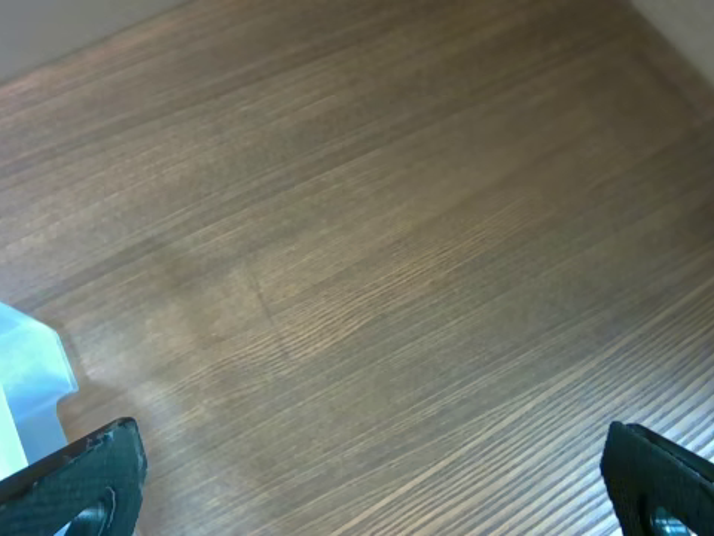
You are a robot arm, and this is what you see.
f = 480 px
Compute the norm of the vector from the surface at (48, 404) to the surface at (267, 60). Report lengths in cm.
34.9 cm

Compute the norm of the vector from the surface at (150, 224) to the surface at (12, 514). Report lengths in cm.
38.6 cm

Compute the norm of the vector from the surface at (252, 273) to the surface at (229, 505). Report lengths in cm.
17.4 cm

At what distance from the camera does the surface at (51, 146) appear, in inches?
17.6 in

